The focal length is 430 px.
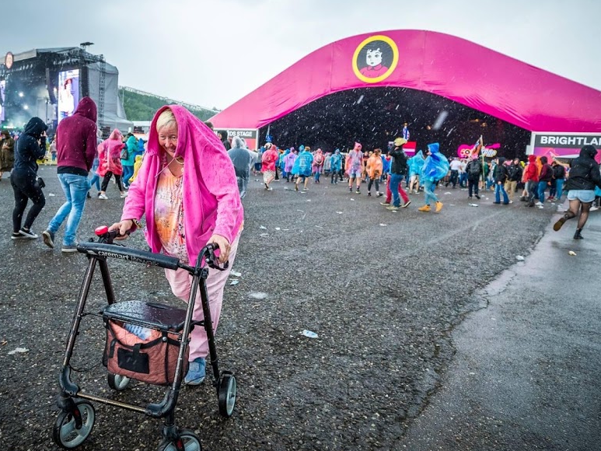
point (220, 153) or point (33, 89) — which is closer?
point (220, 153)

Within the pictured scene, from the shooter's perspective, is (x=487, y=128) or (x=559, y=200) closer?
(x=559, y=200)

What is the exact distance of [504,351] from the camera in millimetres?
3172

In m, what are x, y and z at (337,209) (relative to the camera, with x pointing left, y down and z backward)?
(-0.98, -0.42, -11.34)

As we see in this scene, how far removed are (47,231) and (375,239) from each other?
4.88m

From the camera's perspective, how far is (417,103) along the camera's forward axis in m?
26.9

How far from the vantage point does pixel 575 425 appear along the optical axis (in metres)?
2.30

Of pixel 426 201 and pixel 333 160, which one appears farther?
pixel 333 160

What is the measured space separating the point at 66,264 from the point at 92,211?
4275 millimetres

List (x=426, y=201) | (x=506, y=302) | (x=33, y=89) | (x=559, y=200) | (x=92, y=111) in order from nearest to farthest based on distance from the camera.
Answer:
(x=506, y=302)
(x=92, y=111)
(x=426, y=201)
(x=559, y=200)
(x=33, y=89)

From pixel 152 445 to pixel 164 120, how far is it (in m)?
1.62

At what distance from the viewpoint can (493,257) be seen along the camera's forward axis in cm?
634

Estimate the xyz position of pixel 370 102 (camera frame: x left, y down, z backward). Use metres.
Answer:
(-4.56, -7.98, -27.86)

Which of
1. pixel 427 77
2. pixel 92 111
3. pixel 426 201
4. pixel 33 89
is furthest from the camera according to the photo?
pixel 33 89

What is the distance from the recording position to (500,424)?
2.28m

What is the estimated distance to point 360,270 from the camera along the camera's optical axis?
5.21m

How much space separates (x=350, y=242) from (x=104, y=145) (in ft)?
23.4

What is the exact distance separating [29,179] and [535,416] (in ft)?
20.3

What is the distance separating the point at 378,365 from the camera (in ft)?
9.42

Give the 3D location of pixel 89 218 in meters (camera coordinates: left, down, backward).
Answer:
(3.90, -0.13, -7.98)

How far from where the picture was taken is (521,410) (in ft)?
7.94

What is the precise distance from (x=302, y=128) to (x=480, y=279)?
28.5 m

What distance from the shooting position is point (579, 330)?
3.67 metres
